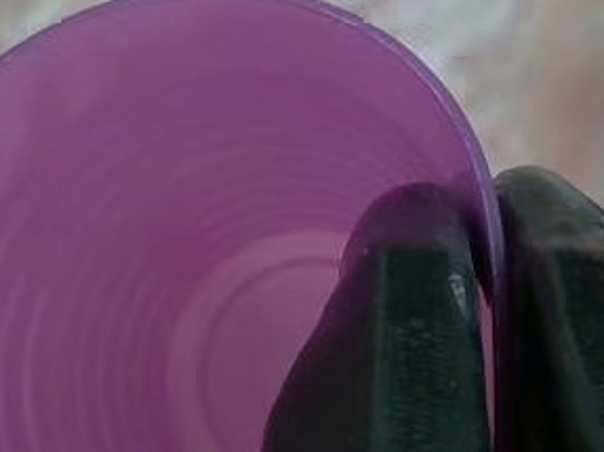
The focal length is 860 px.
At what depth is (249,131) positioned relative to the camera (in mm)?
133

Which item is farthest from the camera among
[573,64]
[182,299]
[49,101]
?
[573,64]

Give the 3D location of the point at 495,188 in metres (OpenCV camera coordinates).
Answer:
(0.020, -0.004, 0.088)

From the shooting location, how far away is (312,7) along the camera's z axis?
10.2cm

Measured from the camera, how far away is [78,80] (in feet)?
0.41

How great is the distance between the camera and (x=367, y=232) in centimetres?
8.1

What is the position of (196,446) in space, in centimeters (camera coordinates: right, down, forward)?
(-1.8, 3.8, 15.4)

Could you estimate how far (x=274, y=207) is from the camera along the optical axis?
149 millimetres

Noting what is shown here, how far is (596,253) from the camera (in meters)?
0.07

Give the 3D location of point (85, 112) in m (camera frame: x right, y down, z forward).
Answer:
(-0.031, -0.017, 0.128)

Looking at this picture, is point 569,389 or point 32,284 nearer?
point 569,389

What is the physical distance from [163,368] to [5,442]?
0.099 feet

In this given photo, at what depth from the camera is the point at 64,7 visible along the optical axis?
24.1 cm

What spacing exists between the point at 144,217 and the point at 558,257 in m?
0.09

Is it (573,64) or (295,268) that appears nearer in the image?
(295,268)

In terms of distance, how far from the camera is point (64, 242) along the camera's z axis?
0.14 meters

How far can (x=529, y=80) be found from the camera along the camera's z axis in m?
0.20

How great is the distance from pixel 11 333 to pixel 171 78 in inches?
1.81

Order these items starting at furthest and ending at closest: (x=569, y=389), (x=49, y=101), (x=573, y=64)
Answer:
(x=573, y=64), (x=49, y=101), (x=569, y=389)

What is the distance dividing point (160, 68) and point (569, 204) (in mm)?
65

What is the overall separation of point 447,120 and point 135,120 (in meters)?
0.06

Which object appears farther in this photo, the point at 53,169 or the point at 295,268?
the point at 295,268

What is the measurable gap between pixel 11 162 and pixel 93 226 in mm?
18
